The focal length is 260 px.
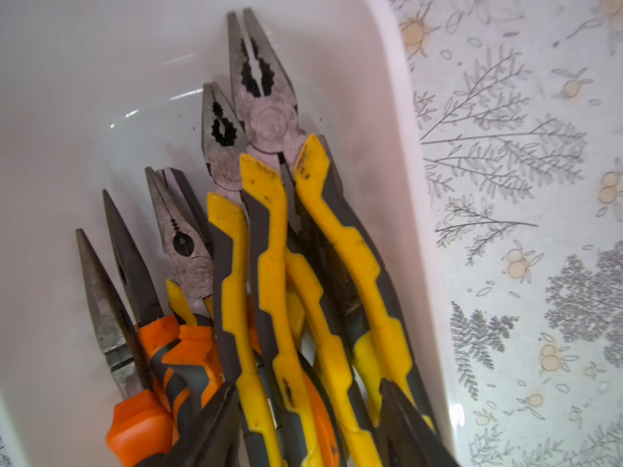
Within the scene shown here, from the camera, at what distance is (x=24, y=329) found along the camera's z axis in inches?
4.13

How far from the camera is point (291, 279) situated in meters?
0.111

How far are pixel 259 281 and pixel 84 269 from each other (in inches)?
3.30

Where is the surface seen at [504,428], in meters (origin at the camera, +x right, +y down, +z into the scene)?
(0.121, 0.114, 0.156)

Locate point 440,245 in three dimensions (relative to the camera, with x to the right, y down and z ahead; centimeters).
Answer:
(7.4, 0.7, 14.7)

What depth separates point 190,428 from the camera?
0.070 metres

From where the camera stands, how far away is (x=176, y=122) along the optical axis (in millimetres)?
137

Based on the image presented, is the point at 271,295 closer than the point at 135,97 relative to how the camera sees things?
Yes

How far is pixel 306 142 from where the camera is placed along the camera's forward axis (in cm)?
11.0

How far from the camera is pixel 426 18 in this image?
0.448 feet

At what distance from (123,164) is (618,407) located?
0.316 m

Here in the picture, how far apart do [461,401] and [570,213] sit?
0.120 meters

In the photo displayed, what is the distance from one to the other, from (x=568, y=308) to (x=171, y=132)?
240 mm

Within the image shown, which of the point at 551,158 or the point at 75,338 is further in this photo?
the point at 551,158

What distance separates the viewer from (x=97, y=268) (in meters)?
0.121

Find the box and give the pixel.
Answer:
(391, 181)

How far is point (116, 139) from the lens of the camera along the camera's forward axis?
5.40 inches
